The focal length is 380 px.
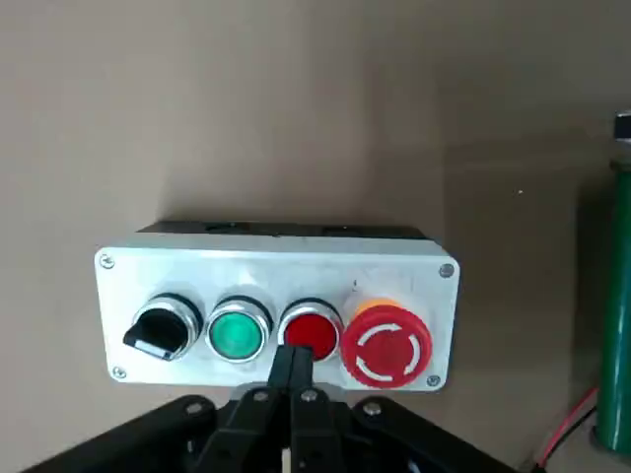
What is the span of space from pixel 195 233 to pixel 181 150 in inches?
2.09

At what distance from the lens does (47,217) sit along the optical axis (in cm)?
23.8

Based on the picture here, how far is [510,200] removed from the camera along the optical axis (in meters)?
0.23

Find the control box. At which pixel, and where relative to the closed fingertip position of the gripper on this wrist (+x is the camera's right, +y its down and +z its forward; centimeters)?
(277, 310), offset (-1.0, -1.8, 2.3)

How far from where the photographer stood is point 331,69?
0.22 meters

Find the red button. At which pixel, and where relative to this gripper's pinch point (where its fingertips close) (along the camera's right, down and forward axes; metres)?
(311, 332), offset (0.006, -0.010, 0.014)

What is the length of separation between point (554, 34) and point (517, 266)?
0.447ft

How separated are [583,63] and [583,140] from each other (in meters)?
0.04

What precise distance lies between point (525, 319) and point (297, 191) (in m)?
0.17

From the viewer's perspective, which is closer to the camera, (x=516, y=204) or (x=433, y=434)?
(x=433, y=434)

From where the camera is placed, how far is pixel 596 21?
21.2cm

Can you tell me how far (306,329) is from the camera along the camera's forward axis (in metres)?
0.17

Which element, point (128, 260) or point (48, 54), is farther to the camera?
point (48, 54)

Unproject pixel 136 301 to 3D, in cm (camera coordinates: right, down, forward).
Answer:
(-8.5, 2.8, 18.0)

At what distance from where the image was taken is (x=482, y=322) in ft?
0.83

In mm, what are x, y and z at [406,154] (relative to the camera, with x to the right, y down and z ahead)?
(54, -53, 229)

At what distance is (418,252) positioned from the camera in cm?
18.2

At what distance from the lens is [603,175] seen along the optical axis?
230 millimetres

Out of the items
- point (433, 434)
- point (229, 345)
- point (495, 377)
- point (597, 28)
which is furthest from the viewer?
point (495, 377)
